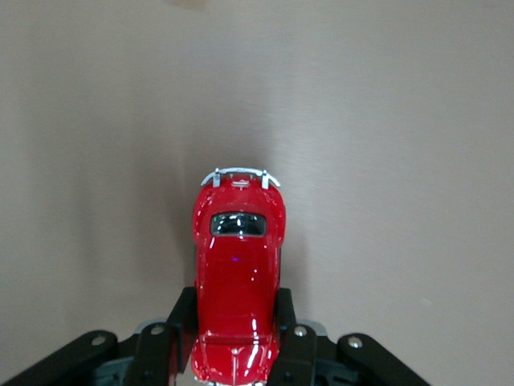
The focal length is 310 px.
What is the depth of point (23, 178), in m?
0.166
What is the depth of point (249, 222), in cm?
13.4
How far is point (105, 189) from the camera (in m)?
0.170
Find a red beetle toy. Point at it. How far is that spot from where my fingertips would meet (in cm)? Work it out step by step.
Where the fingertips would meet: at (238, 307), depth ≈ 16.4 cm
Red beetle toy: at (239, 211), depth ≈ 13.4 cm
Ahead = object depth - fingertip depth = 13.4 - 16.4 = -3.0 cm
Right of the fingertips ≈ 0.3 cm
Down from the fingertips ≈ -5.3 cm
Distance = √(ahead² + right² + down²) = √((-3.0)² + 0.3² + (-5.3)²) = 6.1 cm
